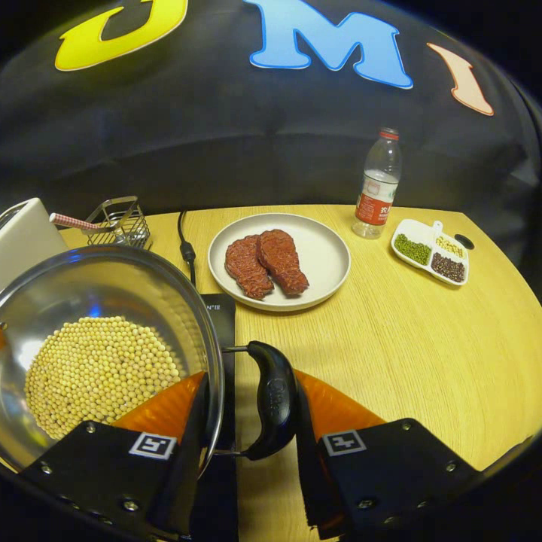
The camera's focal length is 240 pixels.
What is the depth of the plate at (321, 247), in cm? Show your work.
Real size ≈ 20.8 cm
Edge pixels: (208, 262), (350, 262)
Size in the image = 350 - 208 = 142 px
Distance from the camera = focal length · real size / size in the image = 240 · 20.8 / 142 = 35.2 cm
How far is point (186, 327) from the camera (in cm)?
18.2
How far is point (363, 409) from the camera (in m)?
0.083
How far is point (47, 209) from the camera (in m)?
0.424
